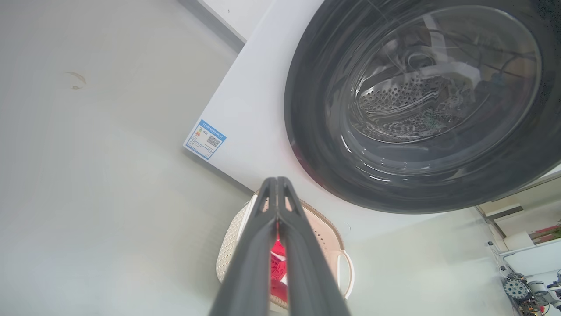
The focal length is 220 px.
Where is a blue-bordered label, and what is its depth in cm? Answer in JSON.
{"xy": [207, 138], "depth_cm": 50.9}
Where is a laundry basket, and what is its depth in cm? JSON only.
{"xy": [326, 233], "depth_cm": 56.6}
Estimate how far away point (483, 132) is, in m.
0.37
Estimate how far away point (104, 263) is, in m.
0.37
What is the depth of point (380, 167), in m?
0.43
